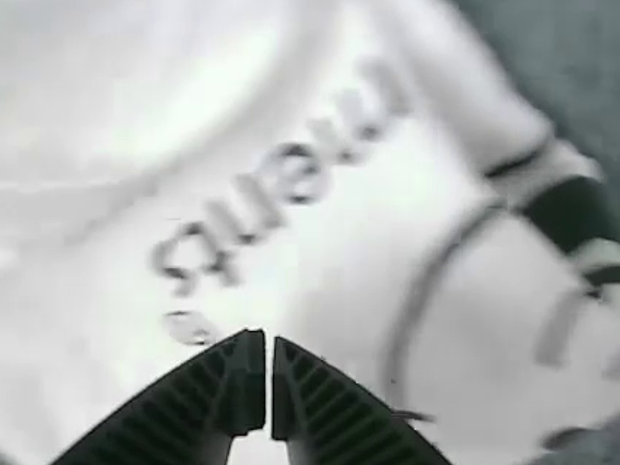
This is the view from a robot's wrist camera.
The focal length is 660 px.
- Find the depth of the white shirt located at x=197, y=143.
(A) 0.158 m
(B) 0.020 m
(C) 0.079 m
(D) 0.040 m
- A
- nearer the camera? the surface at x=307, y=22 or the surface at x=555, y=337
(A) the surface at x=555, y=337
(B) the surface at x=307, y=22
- B
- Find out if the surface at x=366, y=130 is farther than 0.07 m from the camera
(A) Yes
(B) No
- A
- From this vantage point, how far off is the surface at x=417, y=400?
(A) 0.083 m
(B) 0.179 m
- B
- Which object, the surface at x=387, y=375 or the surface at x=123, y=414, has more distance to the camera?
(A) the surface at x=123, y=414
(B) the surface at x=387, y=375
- B
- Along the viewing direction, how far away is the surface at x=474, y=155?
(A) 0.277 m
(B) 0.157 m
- B
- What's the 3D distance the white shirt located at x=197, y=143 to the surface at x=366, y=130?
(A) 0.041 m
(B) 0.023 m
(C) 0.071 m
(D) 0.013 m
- A
